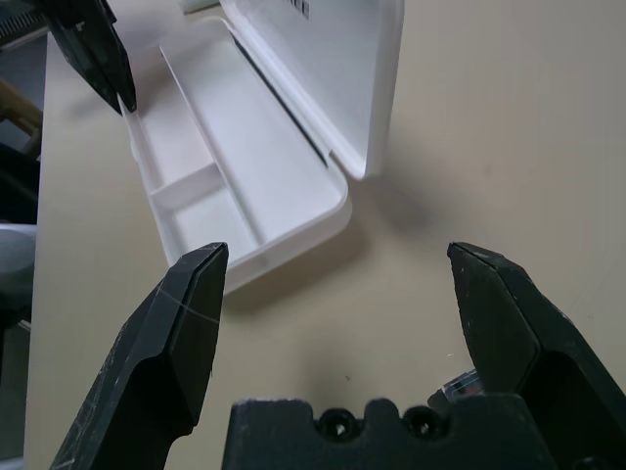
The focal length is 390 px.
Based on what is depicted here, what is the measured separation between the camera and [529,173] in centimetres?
20.5

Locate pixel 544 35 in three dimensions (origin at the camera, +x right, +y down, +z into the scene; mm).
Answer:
(163, -135, 261)

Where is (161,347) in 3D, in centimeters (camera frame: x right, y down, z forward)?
(-2.9, 2.3, 7.8)

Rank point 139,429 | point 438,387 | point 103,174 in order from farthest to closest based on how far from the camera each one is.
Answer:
1. point 103,174
2. point 438,387
3. point 139,429

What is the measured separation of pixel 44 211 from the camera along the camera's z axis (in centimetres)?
24.5

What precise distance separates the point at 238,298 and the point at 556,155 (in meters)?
0.187

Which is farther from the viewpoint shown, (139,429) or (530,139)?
(530,139)

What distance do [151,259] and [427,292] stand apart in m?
0.148

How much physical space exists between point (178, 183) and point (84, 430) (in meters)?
0.179

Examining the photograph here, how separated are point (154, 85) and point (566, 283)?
0.981ft

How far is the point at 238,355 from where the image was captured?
178 mm

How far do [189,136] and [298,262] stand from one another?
0.125 metres

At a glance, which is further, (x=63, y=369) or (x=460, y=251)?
(x=63, y=369)

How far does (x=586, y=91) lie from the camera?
9.01 inches

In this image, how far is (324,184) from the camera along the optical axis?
215 millimetres

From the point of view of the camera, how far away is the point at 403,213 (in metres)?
0.205

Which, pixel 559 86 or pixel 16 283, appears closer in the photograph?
pixel 559 86

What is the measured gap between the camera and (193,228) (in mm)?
218

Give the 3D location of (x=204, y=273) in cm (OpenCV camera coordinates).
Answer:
(-2.7, 1.1, 10.4)

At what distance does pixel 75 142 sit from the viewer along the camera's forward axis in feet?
0.912

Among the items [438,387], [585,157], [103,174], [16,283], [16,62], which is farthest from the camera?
[16,62]

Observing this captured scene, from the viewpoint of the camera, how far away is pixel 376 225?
0.204m

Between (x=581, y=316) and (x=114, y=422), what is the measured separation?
17.9 cm
